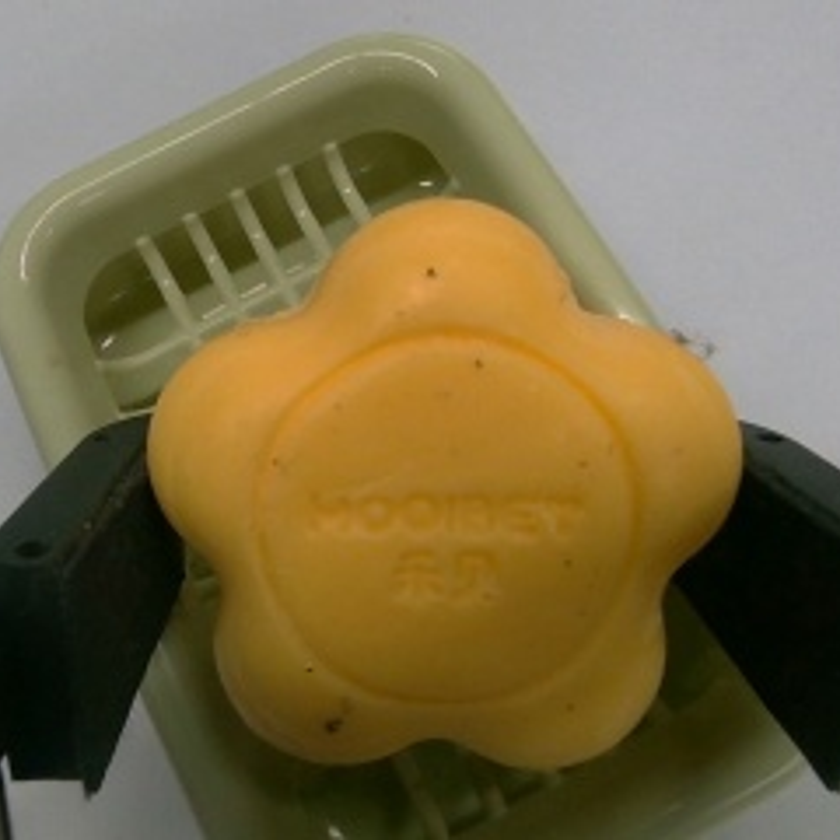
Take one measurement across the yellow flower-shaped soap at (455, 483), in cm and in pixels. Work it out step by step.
Actual size ≈ 5.1 cm
Opposite edges: (261, 734), (587, 314)
Size in pixels = sqrt((587 - 261)^2 + (734 - 314)^2) = 532 px
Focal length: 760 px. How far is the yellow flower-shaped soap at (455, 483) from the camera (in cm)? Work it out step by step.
Distance = focal length * actual size / size in pixels = 760 * 5.1 / 532 = 7.3 cm
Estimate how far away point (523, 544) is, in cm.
6.8
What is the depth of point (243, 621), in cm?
7.1
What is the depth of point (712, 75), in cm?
14.8
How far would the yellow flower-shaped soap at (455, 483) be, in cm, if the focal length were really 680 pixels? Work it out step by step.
Distance = focal length * actual size / size in pixels = 680 * 5.1 / 532 = 6.5 cm
